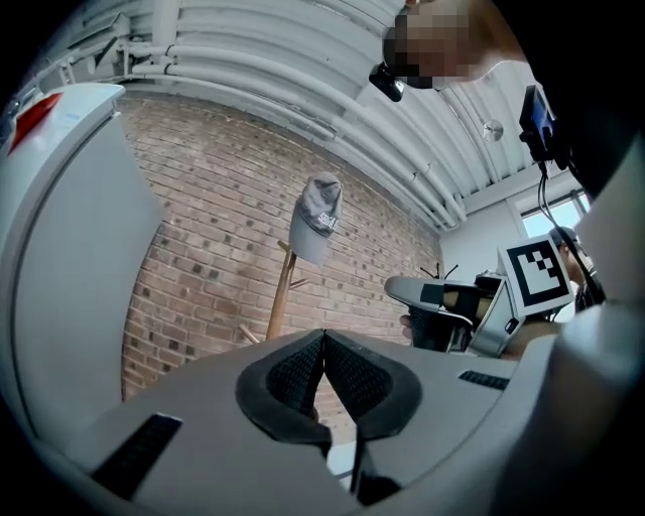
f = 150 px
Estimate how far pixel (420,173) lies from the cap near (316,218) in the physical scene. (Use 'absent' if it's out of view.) about 60.4 in
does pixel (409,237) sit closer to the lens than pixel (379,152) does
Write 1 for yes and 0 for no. 0
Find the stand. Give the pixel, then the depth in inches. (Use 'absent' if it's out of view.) (280,297), 15.1 in
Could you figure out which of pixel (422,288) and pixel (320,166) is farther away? pixel (320,166)
